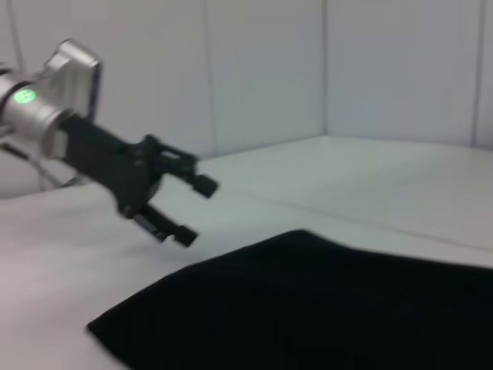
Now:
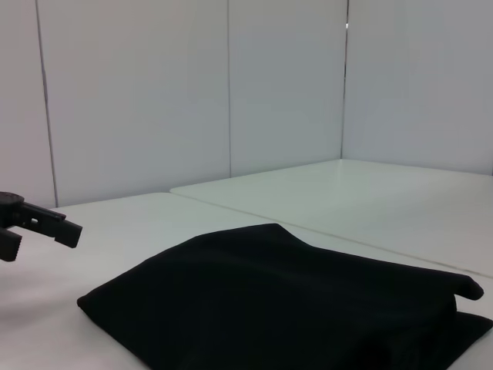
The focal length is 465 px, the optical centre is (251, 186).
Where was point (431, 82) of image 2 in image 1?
[412, 56]
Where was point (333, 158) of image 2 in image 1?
[318, 134]
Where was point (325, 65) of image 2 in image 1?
[307, 41]
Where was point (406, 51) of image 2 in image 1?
[386, 24]
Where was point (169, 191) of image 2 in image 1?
hidden
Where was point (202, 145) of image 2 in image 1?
[186, 125]
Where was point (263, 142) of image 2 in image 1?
[248, 121]
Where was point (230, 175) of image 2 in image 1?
[216, 154]
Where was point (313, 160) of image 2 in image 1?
[298, 137]
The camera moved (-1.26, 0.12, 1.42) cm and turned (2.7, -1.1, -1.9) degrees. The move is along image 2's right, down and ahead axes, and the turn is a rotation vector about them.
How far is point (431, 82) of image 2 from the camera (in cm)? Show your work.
In image 1: (412, 56)
Lens distortion: small
Without the rotation = (412, 56) rotated by (-2.7, 1.1, 1.9) degrees = (424, 84)
Shift in x = 424 − 431 = -7 px, too small to triangulate
Depth ≈ 109.5 cm
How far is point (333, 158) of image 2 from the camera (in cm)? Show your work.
In image 1: (318, 134)
Lens distortion: small
Without the rotation = (318, 134) rotated by (-2.7, 1.1, 1.9) degrees = (328, 158)
Shift in x = 328 − 333 = -5 px, too small to triangulate
Depth ≈ 130.7 cm
